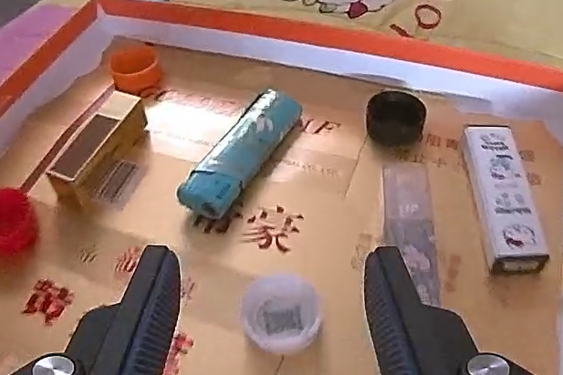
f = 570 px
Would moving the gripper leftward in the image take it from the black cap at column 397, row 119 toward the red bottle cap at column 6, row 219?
Yes

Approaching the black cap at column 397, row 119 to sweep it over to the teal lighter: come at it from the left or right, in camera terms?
Right

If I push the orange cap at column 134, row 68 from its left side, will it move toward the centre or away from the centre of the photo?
Toward the centre

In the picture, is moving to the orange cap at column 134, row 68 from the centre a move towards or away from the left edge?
Towards

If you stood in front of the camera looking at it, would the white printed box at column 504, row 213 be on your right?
No

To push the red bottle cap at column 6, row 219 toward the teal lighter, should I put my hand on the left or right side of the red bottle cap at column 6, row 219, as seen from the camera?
Left

